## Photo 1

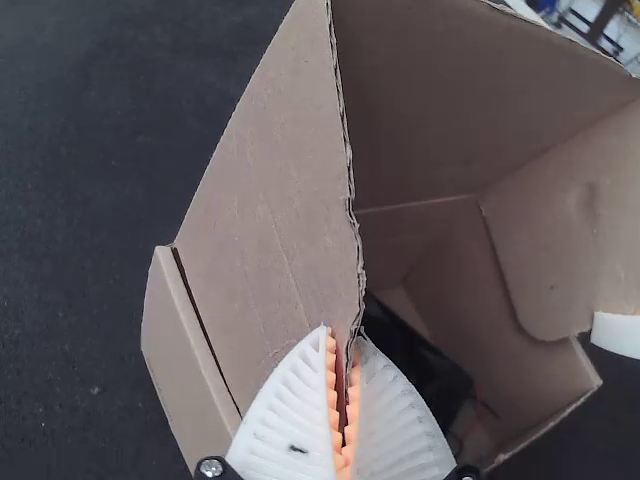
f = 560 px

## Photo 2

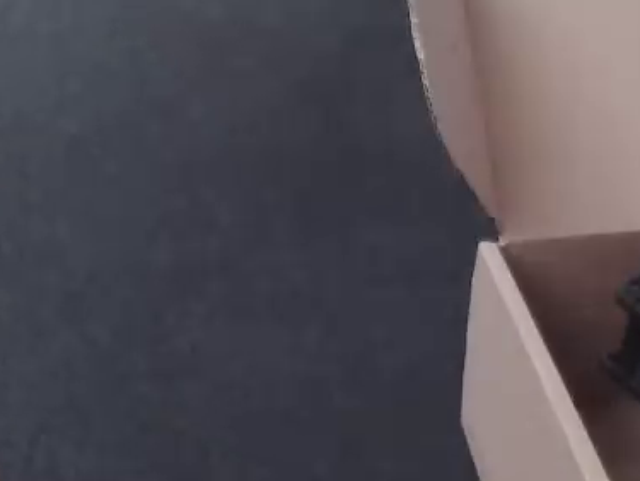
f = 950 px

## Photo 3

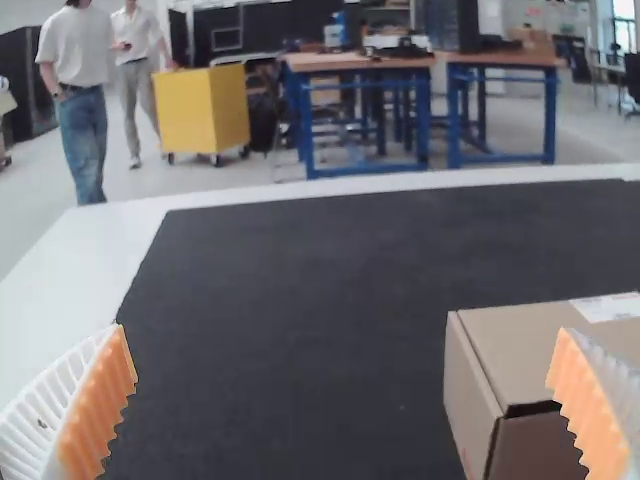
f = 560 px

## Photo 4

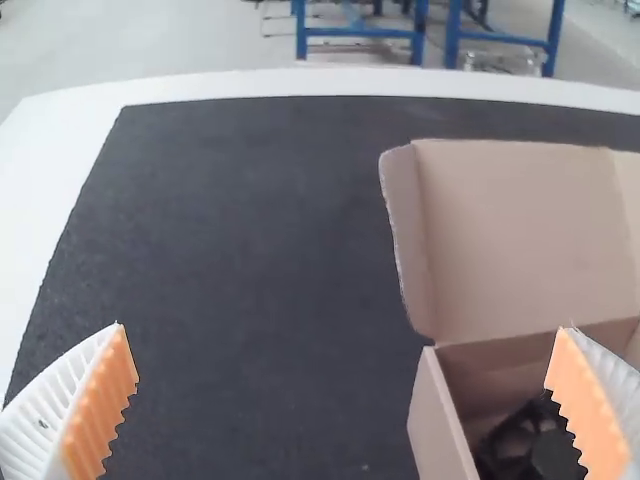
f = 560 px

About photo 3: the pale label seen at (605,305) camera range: 14.9 inches
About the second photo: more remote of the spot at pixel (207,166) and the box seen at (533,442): The spot at pixel (207,166)
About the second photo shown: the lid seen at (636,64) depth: 12.2 inches
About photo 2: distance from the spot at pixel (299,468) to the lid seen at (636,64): 7.5 inches
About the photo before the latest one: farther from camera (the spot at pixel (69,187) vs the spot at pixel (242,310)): The spot at pixel (69,187)
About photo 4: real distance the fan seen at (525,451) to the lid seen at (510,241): 5.9 inches
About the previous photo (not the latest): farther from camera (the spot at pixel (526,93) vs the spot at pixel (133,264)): The spot at pixel (526,93)
